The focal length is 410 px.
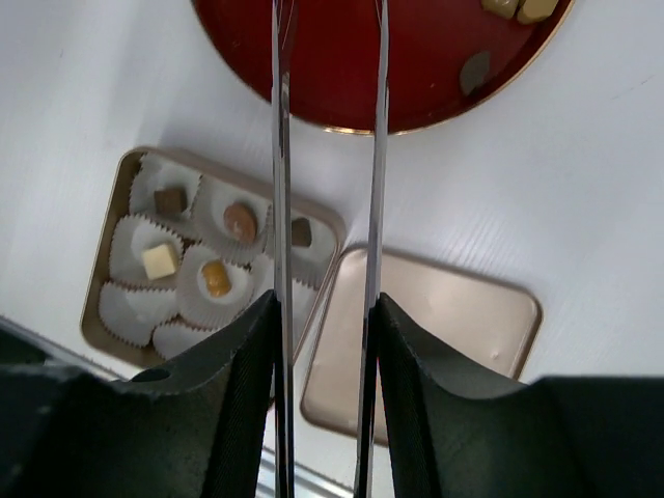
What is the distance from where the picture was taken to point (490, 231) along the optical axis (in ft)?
1.131

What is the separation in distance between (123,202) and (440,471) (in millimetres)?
340

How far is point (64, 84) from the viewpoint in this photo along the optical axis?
355mm

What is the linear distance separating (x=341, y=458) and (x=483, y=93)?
1.188 feet

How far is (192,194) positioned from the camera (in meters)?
0.358

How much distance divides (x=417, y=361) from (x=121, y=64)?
0.376 meters

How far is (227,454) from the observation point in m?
0.074

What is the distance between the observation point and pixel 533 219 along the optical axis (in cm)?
33.9

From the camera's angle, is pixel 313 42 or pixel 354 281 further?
pixel 354 281

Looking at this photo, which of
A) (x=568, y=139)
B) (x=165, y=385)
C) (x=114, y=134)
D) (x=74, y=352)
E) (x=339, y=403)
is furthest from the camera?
(x=74, y=352)

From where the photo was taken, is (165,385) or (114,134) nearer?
(165,385)

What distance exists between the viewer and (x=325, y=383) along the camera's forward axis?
39.2 cm

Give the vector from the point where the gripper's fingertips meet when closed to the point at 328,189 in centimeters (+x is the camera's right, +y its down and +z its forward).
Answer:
(-0.2, -6.9, 20.2)

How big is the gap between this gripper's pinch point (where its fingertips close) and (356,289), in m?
0.221

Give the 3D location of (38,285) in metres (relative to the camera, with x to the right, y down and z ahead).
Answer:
(-0.296, 0.038, 0.404)

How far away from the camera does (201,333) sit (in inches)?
14.27

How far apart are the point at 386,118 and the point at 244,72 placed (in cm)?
11.8

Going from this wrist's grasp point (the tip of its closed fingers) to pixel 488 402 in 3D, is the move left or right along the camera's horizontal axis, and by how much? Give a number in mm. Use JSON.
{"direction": "right", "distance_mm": 19}

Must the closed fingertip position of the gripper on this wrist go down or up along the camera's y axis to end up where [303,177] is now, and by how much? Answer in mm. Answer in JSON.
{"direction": "up", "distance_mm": 79}

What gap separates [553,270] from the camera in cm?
34.6

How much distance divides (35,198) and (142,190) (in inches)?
4.83

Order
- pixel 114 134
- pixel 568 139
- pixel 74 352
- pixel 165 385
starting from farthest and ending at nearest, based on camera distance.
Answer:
1. pixel 74 352
2. pixel 114 134
3. pixel 568 139
4. pixel 165 385

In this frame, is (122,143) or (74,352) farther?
(74,352)

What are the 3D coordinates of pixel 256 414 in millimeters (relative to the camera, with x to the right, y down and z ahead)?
(-19, 40, 98)

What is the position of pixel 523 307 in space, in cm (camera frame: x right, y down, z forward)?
(16.6, 5.2, 35.4)

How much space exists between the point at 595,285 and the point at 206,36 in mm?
378

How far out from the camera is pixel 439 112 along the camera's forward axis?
0.317 meters
